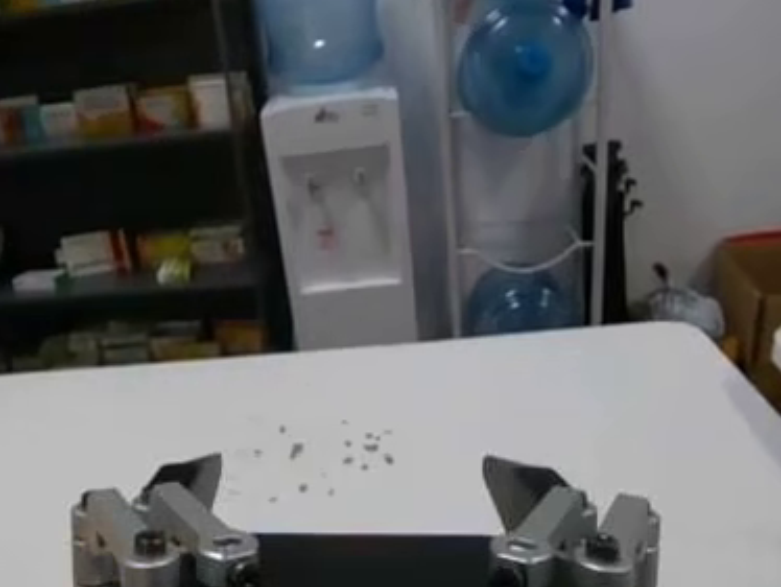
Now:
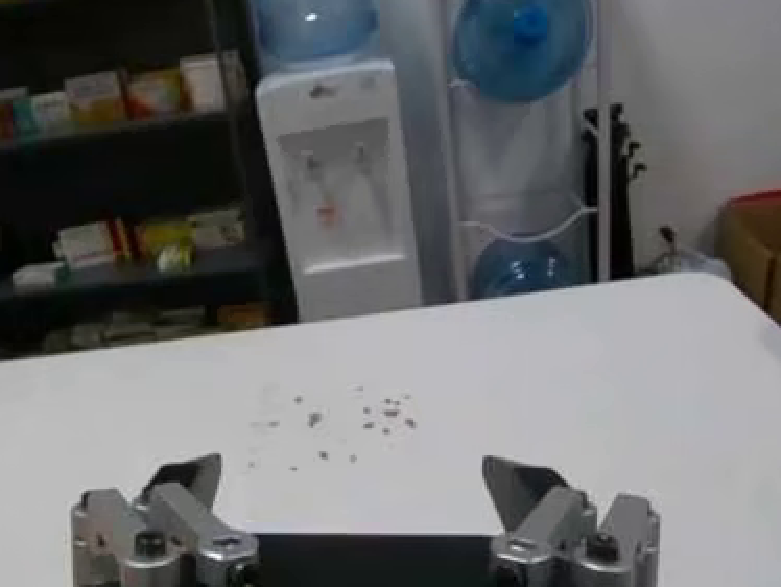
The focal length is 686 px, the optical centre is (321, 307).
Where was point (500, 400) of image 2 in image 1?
[476, 440]
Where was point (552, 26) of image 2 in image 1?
[553, 63]
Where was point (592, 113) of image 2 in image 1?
[590, 149]
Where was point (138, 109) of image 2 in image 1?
[145, 124]
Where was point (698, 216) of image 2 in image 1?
[692, 253]
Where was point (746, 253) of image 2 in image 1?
[737, 293]
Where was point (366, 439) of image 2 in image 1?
[345, 473]
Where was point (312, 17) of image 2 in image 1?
[319, 44]
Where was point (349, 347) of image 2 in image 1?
[336, 379]
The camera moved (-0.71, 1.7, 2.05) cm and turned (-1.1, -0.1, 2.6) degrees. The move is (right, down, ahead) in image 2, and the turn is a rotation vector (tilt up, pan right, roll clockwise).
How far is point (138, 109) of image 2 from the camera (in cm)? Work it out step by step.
Same point in image 1: (145, 124)
Lens distortion: small
With the camera's turn undone = (145, 124) rotated by (1.1, 0.1, -2.6) degrees = (137, 118)
Shift in y = 118 - 109 = 9 px, too small to triangulate
Depth: about 175.8 cm
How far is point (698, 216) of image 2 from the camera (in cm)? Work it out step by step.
Same point in image 1: (692, 253)
Lens distortion: small
With the camera's turn undone = (692, 253) rotated by (1.1, 0.1, -2.6) degrees = (691, 223)
Shift in x = 691 - 698 = -7 px, too small to triangulate
Depth: about 187.5 cm
